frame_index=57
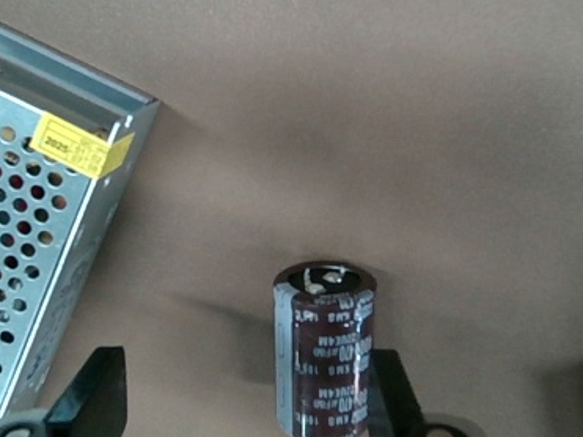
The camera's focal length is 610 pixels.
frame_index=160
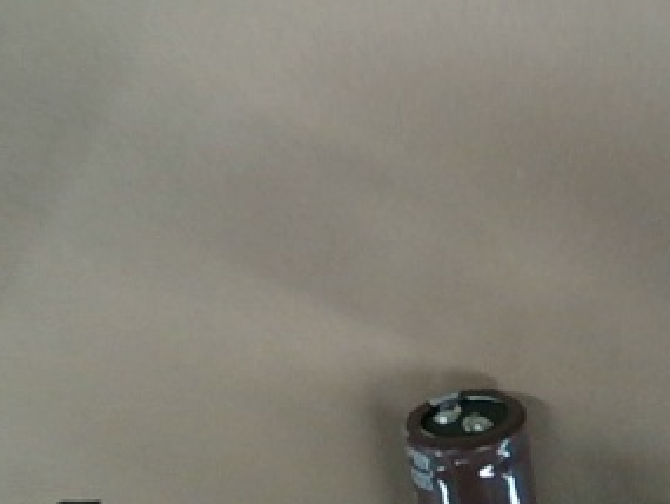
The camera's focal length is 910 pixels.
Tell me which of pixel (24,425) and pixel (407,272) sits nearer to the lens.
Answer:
Going with pixel (407,272).
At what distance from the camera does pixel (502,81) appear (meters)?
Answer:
Looks like 0.208 metres.
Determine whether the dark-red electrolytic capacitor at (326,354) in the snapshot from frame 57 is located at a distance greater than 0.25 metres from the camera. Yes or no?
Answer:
no
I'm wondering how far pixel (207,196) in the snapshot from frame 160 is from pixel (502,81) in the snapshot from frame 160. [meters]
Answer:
Just about 0.078 metres.
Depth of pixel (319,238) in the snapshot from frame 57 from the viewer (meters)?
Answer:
Estimated at 0.192 metres.
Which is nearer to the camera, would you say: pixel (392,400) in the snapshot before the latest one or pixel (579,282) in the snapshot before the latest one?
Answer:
Pixel (392,400) in the snapshot before the latest one, I think.
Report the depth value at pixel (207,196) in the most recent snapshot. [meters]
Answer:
I'd say 0.231 metres.
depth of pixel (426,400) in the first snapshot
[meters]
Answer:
Its depth is about 0.208 metres.
